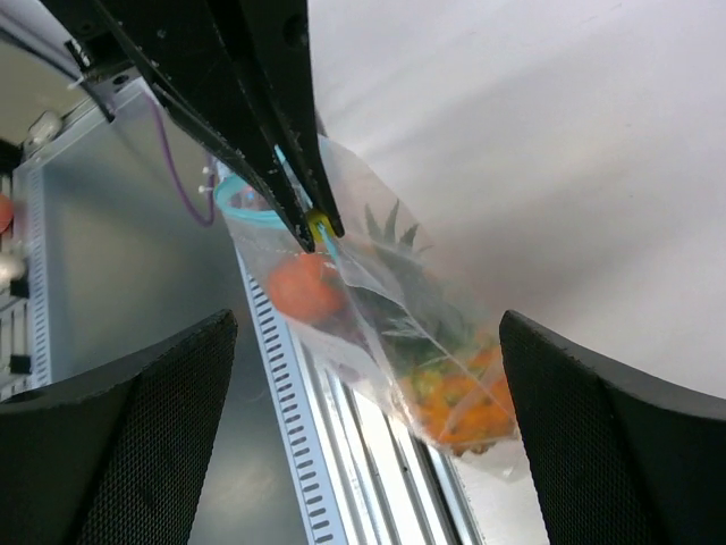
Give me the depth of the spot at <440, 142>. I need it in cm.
roughly 46.8 cm
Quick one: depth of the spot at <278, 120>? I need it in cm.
roughly 15.1 cm
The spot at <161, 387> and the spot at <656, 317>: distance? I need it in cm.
roughly 37.2 cm
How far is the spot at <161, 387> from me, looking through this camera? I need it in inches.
roughly 3.8 in
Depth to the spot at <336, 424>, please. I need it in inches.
roughly 16.9 in
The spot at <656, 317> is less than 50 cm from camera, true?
yes
